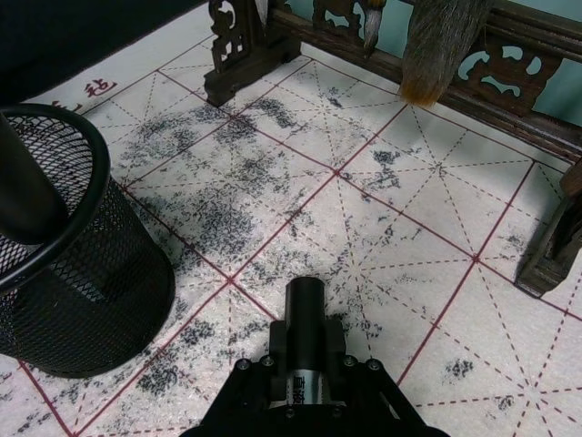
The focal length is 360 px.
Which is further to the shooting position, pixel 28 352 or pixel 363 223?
pixel 363 223

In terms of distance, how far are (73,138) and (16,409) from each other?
0.13 metres

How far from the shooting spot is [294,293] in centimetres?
16.7

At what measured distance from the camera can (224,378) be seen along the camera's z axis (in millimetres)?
168

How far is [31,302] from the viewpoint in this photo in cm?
11.3

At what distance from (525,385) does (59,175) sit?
0.24 meters

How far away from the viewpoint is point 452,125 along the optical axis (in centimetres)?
26.1

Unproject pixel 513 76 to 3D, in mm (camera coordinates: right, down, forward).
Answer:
(108, -69, 171)

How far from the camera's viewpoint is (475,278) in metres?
0.19

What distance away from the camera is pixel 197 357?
174 mm

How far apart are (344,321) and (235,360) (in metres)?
0.06

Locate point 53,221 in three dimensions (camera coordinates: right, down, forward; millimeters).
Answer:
(-69, 1, 104)

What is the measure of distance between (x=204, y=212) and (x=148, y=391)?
0.10 m

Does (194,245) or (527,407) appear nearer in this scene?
(527,407)

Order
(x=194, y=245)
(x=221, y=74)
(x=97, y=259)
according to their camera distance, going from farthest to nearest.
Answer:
1. (x=221, y=74)
2. (x=194, y=245)
3. (x=97, y=259)

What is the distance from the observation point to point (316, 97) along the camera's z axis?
0.28 metres

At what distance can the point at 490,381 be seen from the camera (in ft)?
0.54

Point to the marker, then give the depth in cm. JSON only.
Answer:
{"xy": [306, 314], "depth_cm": 16.1}
